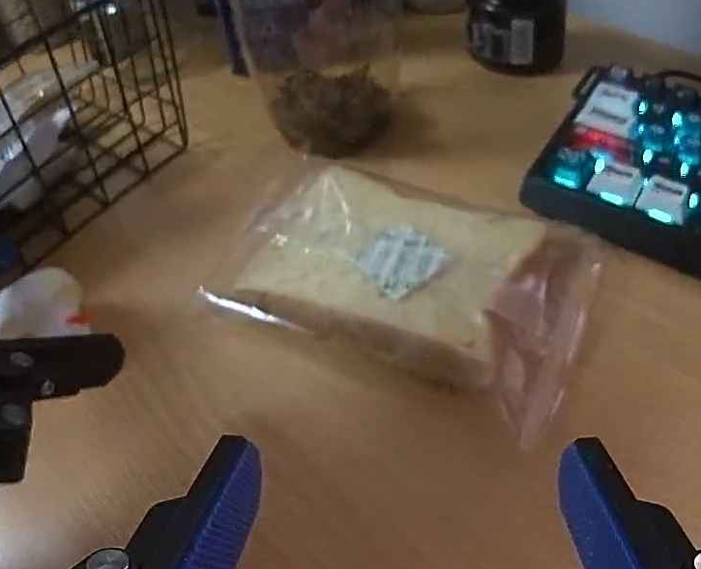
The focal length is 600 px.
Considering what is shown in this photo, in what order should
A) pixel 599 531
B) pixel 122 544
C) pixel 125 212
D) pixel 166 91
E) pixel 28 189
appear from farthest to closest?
pixel 166 91
pixel 125 212
pixel 28 189
pixel 122 544
pixel 599 531

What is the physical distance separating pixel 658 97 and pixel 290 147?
0.659 ft

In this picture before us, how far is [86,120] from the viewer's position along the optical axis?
0.394m

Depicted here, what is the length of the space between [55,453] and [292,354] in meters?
0.109

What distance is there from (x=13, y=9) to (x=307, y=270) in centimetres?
47.8

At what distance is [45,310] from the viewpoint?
22.7cm

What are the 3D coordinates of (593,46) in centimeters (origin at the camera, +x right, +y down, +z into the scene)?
(16.8, -16.9, 37.1)

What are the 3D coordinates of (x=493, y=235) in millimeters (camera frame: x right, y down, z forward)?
(58, -20, 235)

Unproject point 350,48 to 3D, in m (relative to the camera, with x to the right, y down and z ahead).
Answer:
(-0.001, -0.110, 0.263)

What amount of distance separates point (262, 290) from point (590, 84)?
0.665 ft

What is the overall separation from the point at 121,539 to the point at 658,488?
0.188 meters

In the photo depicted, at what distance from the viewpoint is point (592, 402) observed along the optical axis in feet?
0.651

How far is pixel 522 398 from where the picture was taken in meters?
0.205

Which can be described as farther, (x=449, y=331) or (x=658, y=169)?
(x=658, y=169)

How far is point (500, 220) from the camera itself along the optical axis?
241 millimetres

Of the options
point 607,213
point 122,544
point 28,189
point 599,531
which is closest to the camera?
point 599,531

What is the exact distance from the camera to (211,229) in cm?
29.1

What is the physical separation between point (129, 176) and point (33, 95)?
0.302 feet

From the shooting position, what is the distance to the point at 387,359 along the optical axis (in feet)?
0.723

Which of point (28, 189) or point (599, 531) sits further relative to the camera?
point (28, 189)

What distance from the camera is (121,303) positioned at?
0.267 m

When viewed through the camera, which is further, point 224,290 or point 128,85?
point 128,85

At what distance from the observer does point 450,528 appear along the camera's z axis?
0.178 metres
